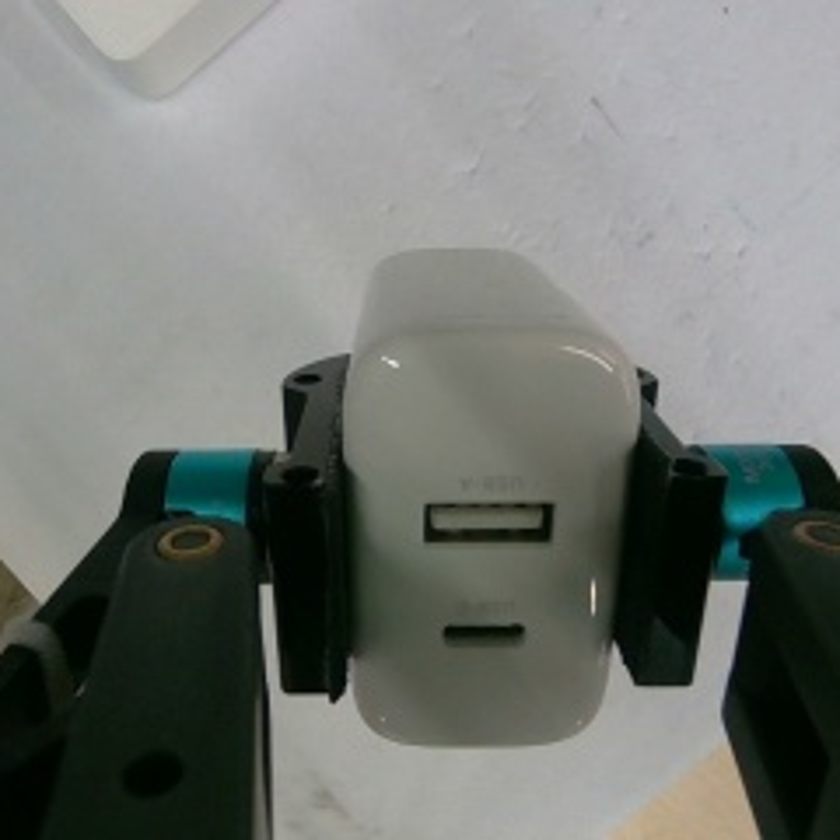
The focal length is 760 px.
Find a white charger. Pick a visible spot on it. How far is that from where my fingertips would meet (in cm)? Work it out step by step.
Where the fingertips would meet: pixel (447, 463), depth ≈ 11.2 cm
White charger: pixel (495, 390), depth ≈ 8.4 cm
Ahead = object depth - fingertip depth = 8.4 - 11.2 = -2.8 cm
Right of the fingertips ≈ 0.3 cm
Down from the fingertips ≈ -1.0 cm
Total distance = √(ahead² + right² + down²) = √((-2.8)² + 0.3² + (-1.0)²) = 3.0 cm
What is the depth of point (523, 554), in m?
0.089
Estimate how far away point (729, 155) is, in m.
0.236
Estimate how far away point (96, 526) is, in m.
0.244
